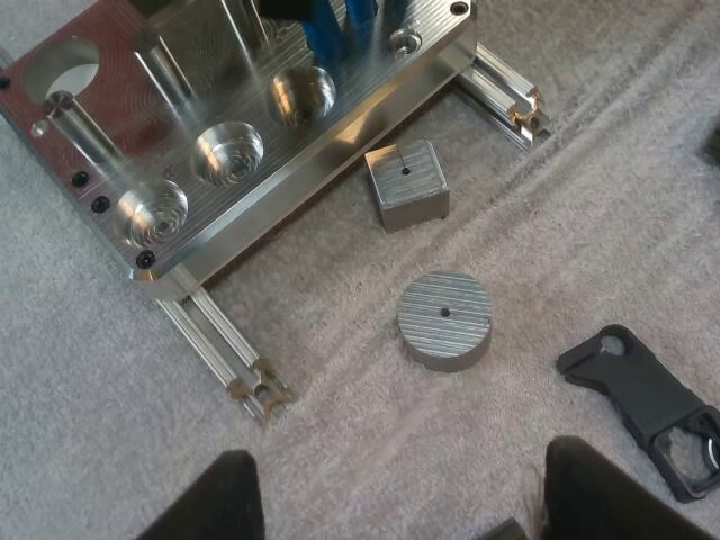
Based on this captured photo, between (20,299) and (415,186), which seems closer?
(415,186)

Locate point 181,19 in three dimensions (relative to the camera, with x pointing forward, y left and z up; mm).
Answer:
(419, 117, 160)

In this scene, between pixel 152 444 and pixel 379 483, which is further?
pixel 152 444

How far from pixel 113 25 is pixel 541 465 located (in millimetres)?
359

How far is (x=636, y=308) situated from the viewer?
1.222 feet

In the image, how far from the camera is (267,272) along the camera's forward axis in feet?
1.35

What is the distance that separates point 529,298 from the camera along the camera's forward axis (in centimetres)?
38.3

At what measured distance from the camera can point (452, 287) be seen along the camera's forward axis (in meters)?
0.36

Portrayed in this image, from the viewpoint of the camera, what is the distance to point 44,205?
1.486 ft

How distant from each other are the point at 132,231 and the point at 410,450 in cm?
18.8

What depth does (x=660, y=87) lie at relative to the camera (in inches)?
16.60

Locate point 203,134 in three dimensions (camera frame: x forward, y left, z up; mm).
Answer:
(386, 96, 83)

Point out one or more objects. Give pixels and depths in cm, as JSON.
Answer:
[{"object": "round metal disc", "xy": [446, 320], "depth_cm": 35.5}, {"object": "black bracket", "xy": [647, 399], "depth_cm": 34.1}, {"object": "square metal block", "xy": [407, 183], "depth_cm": 38.8}]

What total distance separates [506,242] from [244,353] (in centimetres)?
16.2

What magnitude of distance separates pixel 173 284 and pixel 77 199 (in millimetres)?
72

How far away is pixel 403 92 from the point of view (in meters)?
0.40

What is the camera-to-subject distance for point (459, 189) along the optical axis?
415mm

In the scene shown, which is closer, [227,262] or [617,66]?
[227,262]
